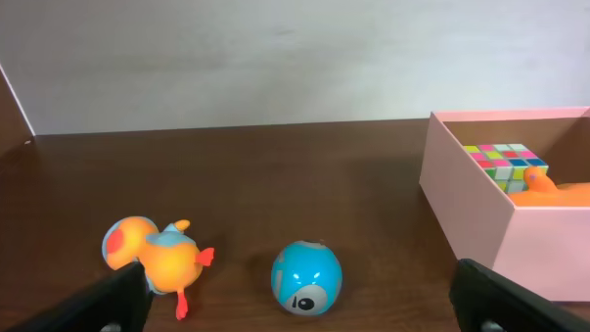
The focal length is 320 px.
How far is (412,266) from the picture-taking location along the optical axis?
0.306m

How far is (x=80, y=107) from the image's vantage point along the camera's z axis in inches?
24.25

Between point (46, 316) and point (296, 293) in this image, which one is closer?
point (46, 316)

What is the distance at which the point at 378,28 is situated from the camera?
532 mm

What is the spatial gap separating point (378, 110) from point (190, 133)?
36.4 cm

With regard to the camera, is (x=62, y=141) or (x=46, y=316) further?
(x=62, y=141)

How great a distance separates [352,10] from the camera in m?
0.518

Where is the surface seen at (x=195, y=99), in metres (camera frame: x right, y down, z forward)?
(-0.188, -0.125, 0.603)

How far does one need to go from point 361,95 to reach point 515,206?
41.1 cm

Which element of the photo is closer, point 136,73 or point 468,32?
point 468,32

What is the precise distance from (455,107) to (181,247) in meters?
0.550

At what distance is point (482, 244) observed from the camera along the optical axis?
0.258m

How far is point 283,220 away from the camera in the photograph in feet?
1.240

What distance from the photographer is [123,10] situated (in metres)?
0.528

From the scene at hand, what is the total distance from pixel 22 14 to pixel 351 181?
1.988ft

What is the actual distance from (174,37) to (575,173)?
2.045 feet

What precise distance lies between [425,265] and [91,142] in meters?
0.607

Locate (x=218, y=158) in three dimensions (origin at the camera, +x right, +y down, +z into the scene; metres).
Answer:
(-0.124, -0.013, 0.522)

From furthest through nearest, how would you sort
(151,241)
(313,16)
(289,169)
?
(313,16), (289,169), (151,241)

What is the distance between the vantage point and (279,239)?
1.149ft

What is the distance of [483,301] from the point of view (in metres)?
0.078

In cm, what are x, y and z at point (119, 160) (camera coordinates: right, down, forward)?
(-29.2, -1.0, 53.5)

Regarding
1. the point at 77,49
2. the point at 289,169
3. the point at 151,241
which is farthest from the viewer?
the point at 77,49
